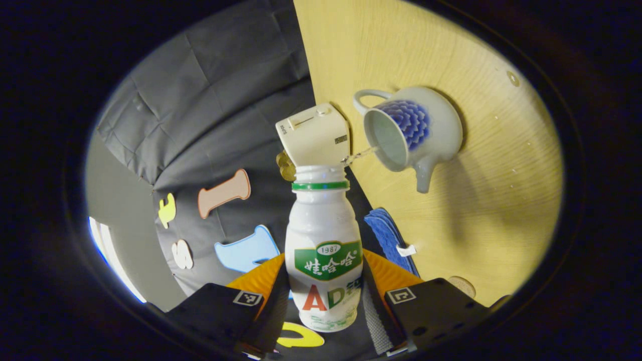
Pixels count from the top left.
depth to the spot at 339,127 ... 13.1 in
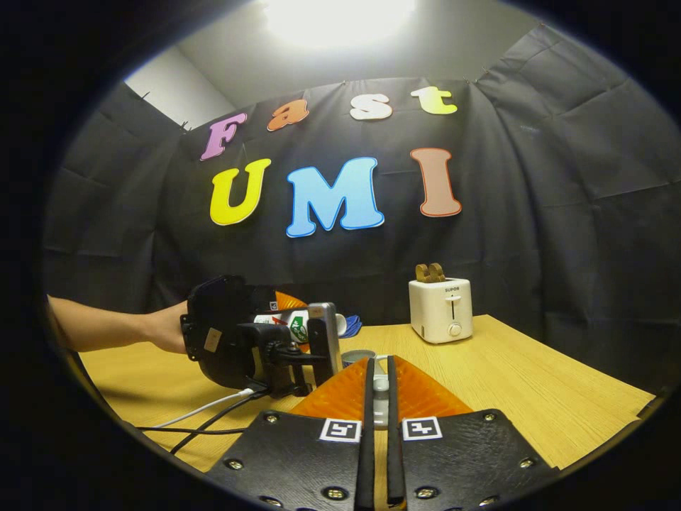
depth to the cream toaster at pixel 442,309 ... 17.4 in
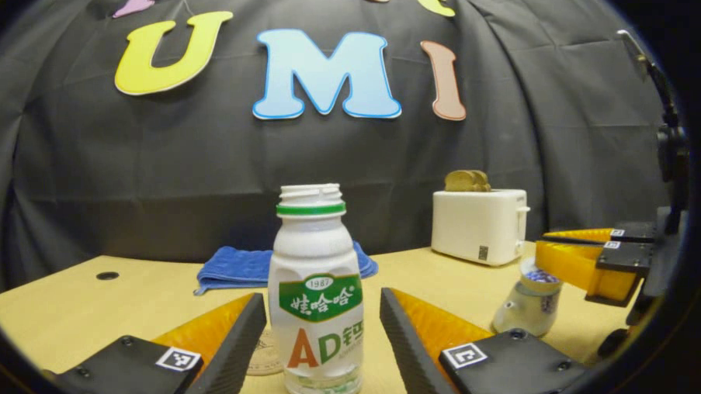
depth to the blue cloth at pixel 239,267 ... 17.0 in
